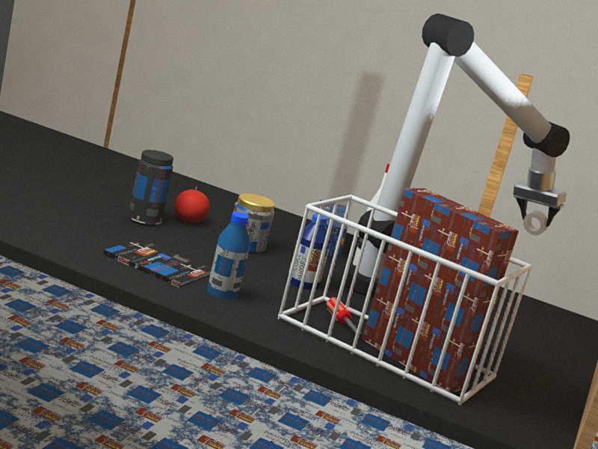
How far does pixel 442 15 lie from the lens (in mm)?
1821

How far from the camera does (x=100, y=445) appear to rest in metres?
2.894

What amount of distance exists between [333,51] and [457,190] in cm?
94.3

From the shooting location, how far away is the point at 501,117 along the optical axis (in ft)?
15.593

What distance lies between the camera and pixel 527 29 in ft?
15.188

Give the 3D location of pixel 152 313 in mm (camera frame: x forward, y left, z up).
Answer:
(1639, 250, -153)

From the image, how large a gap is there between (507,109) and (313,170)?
303.0 centimetres

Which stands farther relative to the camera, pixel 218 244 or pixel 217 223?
pixel 217 223

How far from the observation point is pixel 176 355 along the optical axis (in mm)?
3596

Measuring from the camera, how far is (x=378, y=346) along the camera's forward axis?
1.666 m

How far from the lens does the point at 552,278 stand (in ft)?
16.108

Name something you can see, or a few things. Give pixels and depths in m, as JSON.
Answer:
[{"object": "jar", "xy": [151, 188], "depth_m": 1.966}]

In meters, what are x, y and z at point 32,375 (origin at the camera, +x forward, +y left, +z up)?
(3.197, 0.888, -0.502)

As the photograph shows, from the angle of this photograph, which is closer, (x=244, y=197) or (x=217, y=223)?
(x=244, y=197)

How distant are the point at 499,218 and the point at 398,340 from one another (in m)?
3.361

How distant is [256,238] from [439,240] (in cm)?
51.7

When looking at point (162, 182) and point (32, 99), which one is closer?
point (162, 182)

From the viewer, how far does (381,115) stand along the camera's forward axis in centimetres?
485.0
